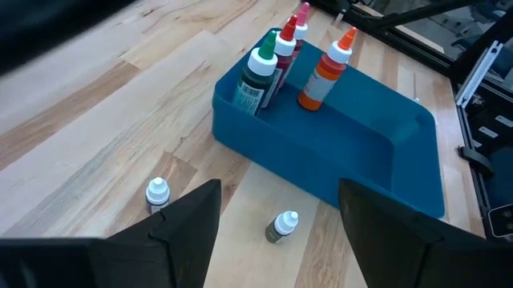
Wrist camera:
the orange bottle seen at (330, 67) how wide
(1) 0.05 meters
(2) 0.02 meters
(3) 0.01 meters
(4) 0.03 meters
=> (4)
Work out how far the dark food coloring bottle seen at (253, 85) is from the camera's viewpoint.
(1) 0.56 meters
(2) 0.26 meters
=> (2)
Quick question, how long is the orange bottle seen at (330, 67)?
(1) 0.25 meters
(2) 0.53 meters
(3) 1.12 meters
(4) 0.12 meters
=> (4)
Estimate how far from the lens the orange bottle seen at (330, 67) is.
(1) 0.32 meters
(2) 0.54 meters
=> (1)
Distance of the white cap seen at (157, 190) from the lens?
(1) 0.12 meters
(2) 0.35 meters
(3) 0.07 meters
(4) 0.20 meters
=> (4)
